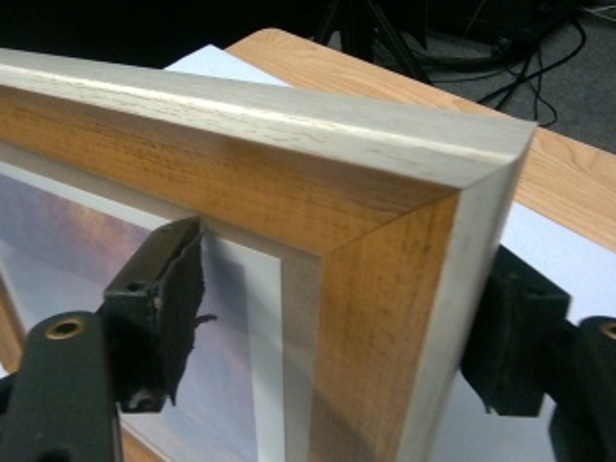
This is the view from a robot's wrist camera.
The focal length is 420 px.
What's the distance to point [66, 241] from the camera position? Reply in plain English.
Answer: From the lens, point [66, 241] is about 14.6cm away.
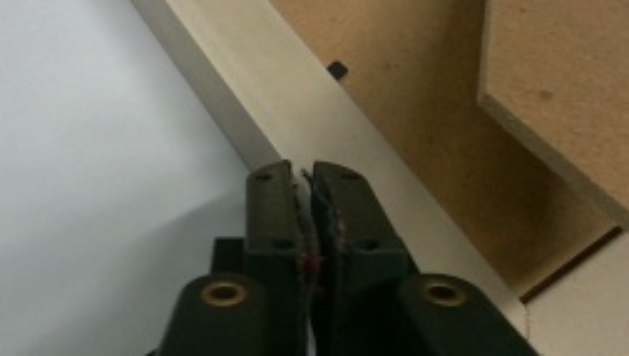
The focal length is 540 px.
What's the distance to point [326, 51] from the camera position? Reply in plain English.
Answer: From the lens, point [326, 51] is about 15.6cm away.
